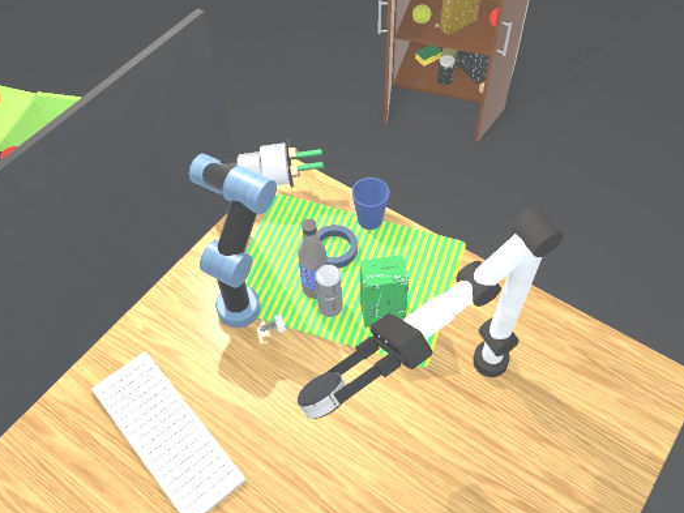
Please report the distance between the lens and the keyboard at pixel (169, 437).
1.40 m
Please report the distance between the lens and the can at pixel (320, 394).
1.16 m
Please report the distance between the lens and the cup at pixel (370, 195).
1.68 m
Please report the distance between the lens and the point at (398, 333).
1.18 m
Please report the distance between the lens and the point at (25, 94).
2.02 m
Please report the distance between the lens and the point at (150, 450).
1.38 m
